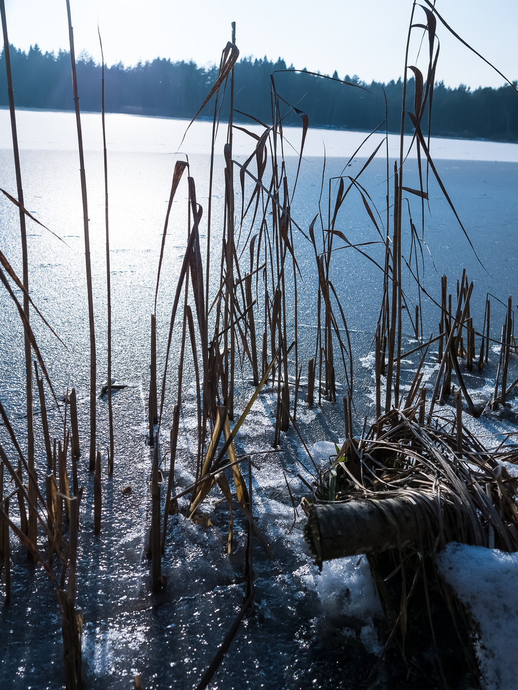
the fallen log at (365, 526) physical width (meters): 0.10
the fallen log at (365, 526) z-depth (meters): 1.35
